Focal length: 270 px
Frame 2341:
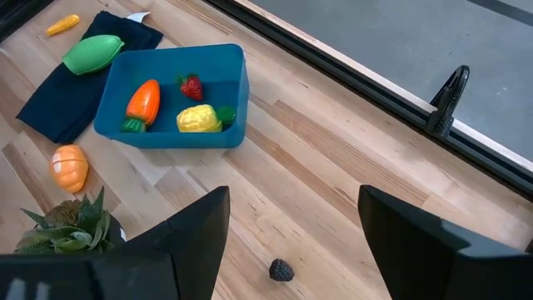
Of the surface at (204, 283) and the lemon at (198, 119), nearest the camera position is the surface at (204, 283).
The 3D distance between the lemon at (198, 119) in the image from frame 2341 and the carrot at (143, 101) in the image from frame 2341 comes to 10.1 centimetres.
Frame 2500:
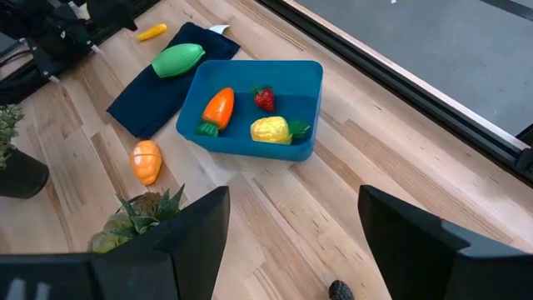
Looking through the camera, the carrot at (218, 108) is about 40.0 centimetres away.
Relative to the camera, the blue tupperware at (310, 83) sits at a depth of 39.0 centimetres.
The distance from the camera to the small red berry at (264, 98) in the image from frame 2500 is 39.7 centimetres.
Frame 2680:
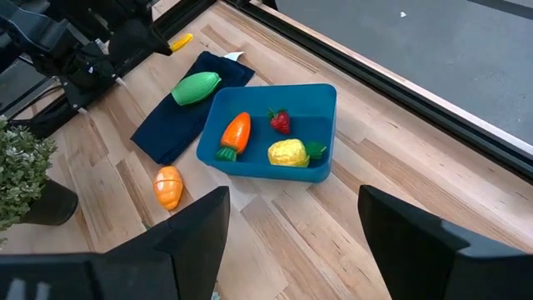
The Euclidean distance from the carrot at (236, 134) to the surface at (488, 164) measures 33.2 centimetres.
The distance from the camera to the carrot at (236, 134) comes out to 41.2 centimetres.
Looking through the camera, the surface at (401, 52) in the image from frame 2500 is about 143.7 centimetres away.
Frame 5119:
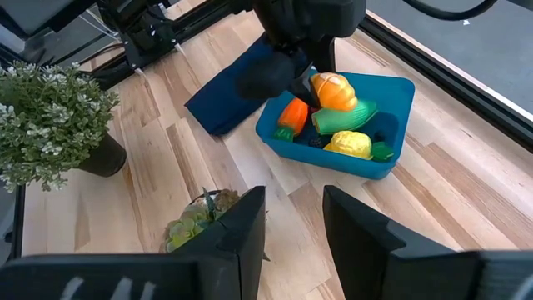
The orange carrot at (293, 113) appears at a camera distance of 40.8 centimetres.
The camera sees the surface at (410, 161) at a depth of 35.9 centimetres.
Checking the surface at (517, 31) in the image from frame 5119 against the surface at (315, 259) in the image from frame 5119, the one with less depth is the surface at (315, 259) in the image from frame 5119.
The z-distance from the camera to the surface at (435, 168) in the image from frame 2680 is 34.0 centimetres.
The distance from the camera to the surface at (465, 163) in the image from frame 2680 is 33.2 centimetres.
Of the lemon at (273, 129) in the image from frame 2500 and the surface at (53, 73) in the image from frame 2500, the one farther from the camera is the surface at (53, 73) in the image from frame 2500.
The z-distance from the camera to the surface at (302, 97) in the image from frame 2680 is 39.6 centimetres.
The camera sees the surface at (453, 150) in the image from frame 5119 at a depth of 35.1 centimetres.
